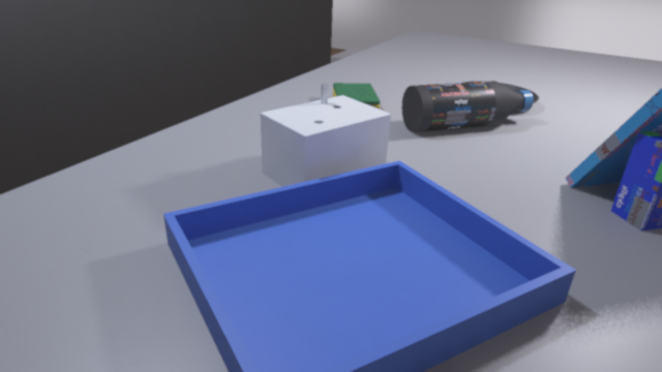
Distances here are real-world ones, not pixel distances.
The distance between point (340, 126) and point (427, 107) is 19.2 cm.
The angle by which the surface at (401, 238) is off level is 0 deg.
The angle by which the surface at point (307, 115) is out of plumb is 90 deg.
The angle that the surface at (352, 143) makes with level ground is 90 deg.
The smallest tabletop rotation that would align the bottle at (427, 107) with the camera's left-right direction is 18 deg.
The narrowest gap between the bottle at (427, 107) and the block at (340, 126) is 10.9 cm.
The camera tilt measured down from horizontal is 28 deg.
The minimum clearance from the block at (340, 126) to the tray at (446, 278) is 1.3 cm.
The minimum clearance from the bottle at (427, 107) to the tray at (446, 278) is 14.2 cm.
